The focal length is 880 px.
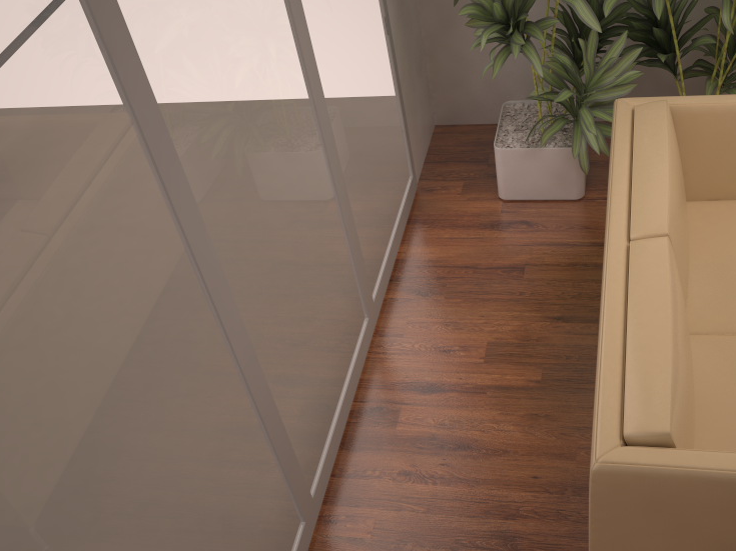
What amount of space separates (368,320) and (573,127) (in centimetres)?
129

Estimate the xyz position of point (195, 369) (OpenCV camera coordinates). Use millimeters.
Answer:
(-444, 244, 2286)

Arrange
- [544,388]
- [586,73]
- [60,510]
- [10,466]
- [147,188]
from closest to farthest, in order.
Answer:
1. [10,466]
2. [60,510]
3. [147,188]
4. [544,388]
5. [586,73]

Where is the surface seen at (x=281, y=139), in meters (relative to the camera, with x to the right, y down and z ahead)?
(-0.27, -0.43, 2.84)

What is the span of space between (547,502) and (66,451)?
6.13 ft

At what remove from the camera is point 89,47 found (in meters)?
1.85

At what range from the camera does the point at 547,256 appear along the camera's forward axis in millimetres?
4061

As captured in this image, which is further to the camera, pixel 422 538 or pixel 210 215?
pixel 422 538

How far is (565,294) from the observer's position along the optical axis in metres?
3.85

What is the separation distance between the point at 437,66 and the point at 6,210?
3.50 meters

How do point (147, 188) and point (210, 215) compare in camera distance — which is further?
point (210, 215)

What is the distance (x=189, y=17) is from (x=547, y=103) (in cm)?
232

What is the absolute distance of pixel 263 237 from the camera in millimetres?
2706

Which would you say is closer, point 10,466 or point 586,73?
point 10,466

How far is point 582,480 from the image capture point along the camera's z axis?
313 cm

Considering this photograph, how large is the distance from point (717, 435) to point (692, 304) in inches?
23.7

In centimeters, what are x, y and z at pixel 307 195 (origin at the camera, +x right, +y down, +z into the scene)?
(-20, -27, 307)

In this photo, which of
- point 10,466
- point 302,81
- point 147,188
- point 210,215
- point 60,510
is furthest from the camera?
point 302,81

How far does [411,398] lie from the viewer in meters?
3.56

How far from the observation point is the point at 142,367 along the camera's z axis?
6.69 feet

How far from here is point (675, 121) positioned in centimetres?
341

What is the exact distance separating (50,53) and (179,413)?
0.91 meters

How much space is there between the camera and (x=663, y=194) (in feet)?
9.63
